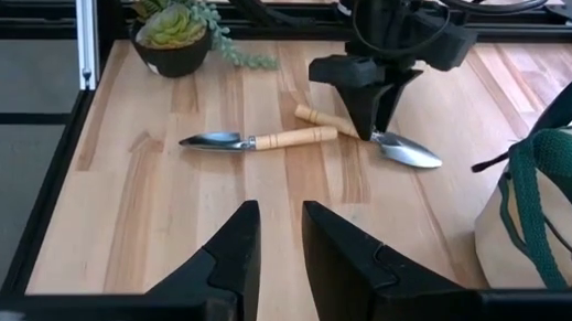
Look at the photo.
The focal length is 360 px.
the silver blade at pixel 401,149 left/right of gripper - right
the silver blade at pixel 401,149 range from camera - 15.7 inches
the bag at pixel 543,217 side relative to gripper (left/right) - right
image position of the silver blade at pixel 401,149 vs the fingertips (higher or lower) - higher
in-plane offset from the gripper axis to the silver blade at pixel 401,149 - right by 6.0 inches / down by 3.0 inches
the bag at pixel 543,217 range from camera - 9.0 inches
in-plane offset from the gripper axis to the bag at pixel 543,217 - right by 6.9 inches / down by 2.4 inches
